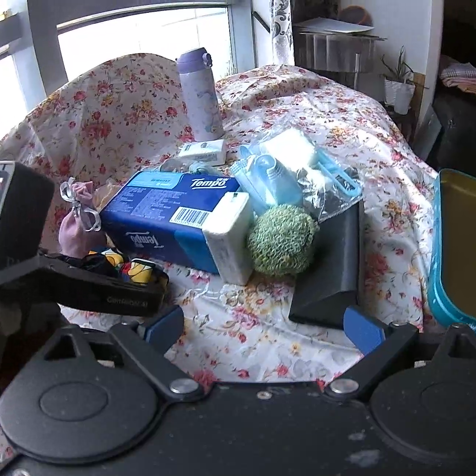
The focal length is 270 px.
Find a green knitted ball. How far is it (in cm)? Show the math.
Position in the image: (280, 240)
Edges: (273, 275), (289, 205)
Apparent size = sqrt((289 - 273)^2 + (275 - 205)^2) = 72 px
Real size ≈ 6.0 cm
Distance from the camera = focal length * real size / apparent size = 270 * 6.0 / 72 = 22.5 cm
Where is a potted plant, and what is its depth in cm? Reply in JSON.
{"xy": [398, 81], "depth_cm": 86.3}
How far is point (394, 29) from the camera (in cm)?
79.1
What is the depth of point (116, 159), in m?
0.404
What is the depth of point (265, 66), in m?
0.738
